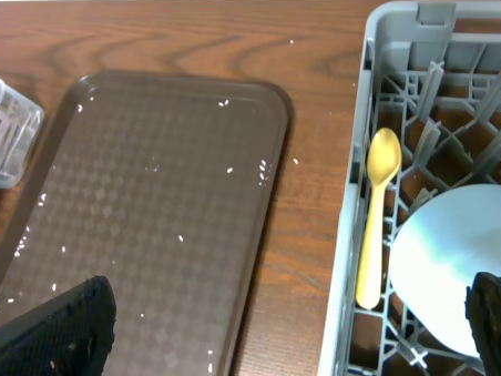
How far away from the viewer does the white bowl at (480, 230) sit?
[1] 42.6cm
[2] 21.6cm

[2]

Determine if the end effector, advanced 30cm along its pointing direction, would still be short of the pale yellow spoon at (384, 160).
[1] No
[2] Yes

[1]

how far left or right do the fingers have to go to be in line with the white bowl
[1] 11.8cm left
[2] 11.8cm right

[2]

Which direction, left or right, aligns the end effector with the pale yellow spoon?
[1] left
[2] right

[2]

